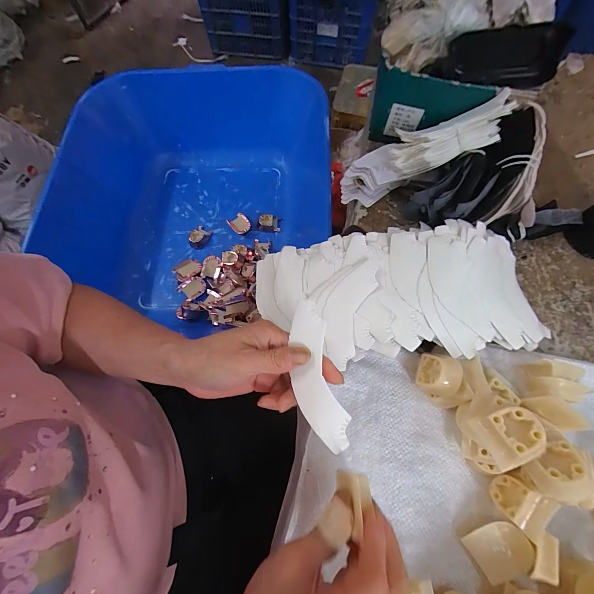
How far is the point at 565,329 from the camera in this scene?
0.321 metres

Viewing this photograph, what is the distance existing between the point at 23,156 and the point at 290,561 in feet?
4.743

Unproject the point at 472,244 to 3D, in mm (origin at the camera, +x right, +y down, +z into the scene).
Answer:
(188, -56, 296)

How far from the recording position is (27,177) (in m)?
1.035

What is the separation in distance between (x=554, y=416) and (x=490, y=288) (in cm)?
12.7

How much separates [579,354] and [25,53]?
104.36 inches

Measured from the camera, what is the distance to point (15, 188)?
1008mm

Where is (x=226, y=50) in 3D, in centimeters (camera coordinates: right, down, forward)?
(-37.8, -132.3, 149.3)

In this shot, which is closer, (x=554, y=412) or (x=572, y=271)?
(x=554, y=412)

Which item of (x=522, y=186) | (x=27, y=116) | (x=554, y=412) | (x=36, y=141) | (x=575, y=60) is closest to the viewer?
(x=554, y=412)

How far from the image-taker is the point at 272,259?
0.329m

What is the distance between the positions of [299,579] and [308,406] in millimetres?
102

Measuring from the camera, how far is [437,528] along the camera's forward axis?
0.844 ft

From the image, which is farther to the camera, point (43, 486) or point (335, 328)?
point (335, 328)

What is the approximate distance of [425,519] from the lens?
259mm

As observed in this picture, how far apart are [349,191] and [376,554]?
0.368 meters

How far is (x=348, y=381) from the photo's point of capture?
29.2 centimetres

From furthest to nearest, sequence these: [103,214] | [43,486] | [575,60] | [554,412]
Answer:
[103,214] > [575,60] > [554,412] > [43,486]

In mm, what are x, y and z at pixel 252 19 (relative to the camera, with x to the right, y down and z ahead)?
(-222, -1393, 1397)

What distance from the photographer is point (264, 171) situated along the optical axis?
2.320ft

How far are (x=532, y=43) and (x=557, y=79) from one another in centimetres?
25.9

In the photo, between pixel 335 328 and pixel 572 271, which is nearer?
pixel 335 328

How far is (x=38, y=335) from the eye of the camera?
229 mm
